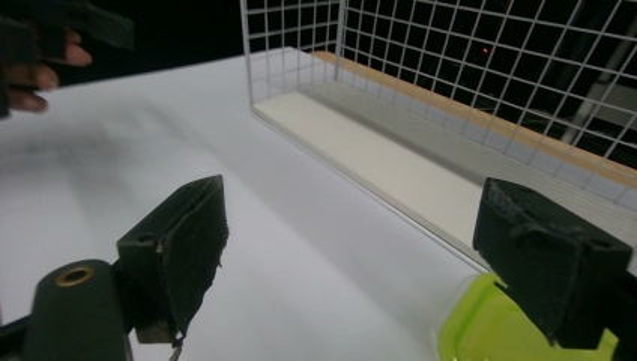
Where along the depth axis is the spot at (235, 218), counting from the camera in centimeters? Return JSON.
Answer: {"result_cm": 27.8}
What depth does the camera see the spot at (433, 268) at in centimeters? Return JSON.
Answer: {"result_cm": 24.7}
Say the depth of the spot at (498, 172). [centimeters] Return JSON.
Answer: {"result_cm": 32.7}
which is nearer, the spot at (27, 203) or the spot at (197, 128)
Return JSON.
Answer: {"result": "spot at (27, 203)"}
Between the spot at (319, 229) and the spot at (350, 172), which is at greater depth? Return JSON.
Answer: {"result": "spot at (350, 172)"}
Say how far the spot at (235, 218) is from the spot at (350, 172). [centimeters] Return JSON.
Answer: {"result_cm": 11.9}
